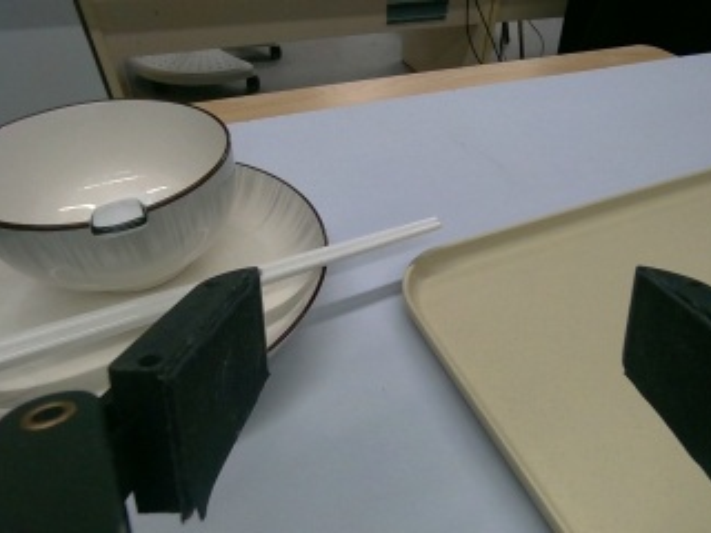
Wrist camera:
The spot at pixel column 403, row 114 lies at roughly forty-two centimetres from the camera.
Comparing the spot at pixel column 489, row 67 with the spot at pixel column 549, row 178, the object at greater depth is the spot at pixel column 489, row 67.
Taking the spot at pixel column 161, row 294 as the reference, the spot at pixel column 358, row 225 is farther away by six centimetres.
The camera is separated from the spot at pixel column 472, row 471 by nineteen centimetres.
The direct distance between the spot at pixel column 161, row 294 and the spot at pixel column 403, row 114 works out to twenty-seven centimetres.
